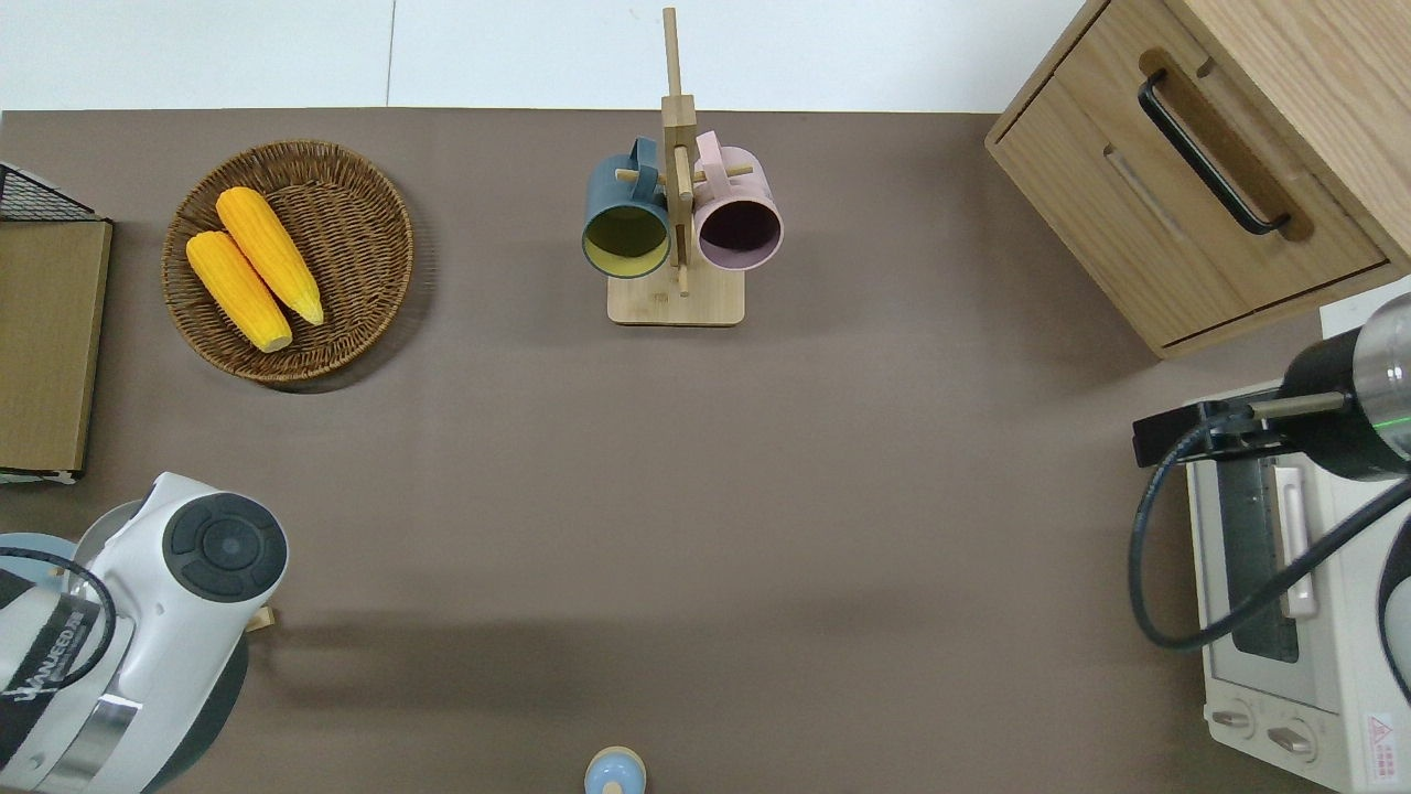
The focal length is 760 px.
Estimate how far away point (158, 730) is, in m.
0.423
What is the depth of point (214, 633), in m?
0.441
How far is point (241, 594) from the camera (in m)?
0.447
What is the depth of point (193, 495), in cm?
46.4
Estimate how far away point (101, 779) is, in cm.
41.0
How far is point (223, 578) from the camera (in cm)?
44.0
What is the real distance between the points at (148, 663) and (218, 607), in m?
0.042
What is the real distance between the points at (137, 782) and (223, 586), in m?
0.110
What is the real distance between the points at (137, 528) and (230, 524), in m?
0.054
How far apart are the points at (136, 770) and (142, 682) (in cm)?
4.8
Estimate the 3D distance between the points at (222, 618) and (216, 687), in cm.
4.9
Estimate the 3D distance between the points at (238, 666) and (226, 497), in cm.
10.6
